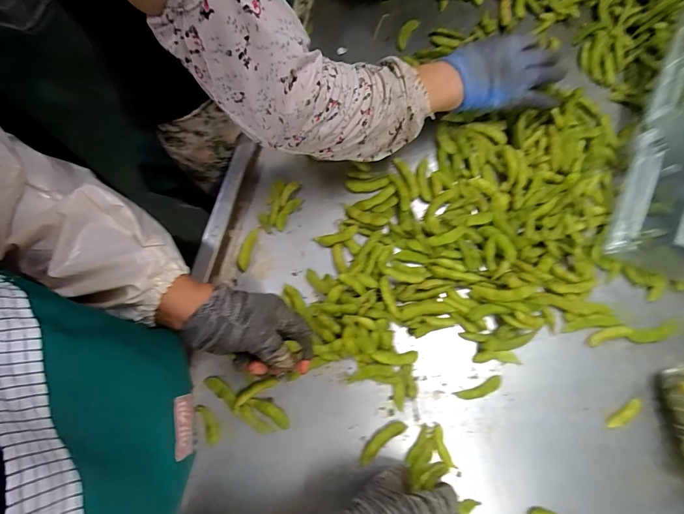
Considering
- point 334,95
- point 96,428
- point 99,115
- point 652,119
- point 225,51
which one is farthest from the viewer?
point 99,115

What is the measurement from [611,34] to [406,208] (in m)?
0.387

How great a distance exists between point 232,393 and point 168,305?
5.52 inches

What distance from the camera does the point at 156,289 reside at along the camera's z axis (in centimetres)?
31.6

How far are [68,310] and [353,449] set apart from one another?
0.981 ft

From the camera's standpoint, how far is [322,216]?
0.479 m

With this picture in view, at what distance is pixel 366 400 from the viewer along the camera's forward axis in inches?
16.40

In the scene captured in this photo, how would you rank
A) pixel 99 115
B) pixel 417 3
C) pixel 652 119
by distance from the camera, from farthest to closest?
pixel 99 115
pixel 417 3
pixel 652 119

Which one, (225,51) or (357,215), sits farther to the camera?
(357,215)

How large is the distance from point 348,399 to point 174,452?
0.197m

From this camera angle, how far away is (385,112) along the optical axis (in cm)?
37.3

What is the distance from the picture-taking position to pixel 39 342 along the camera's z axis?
0.663 ft

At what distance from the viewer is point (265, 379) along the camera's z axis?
0.416 meters

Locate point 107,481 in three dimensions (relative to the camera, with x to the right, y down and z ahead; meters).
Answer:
(-0.127, 0.122, 0.207)

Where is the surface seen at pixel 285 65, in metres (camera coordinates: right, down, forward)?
(-0.043, -0.143, 0.287)

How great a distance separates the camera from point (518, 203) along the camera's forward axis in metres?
0.463

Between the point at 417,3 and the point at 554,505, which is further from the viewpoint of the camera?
the point at 417,3

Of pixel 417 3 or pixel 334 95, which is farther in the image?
pixel 417 3

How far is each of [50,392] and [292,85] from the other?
0.256m

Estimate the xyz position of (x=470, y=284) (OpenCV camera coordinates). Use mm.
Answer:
(145, 31, 432)

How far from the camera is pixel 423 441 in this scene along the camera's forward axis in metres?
0.402

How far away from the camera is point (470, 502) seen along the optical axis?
15.25 inches

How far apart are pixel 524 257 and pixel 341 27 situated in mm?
414
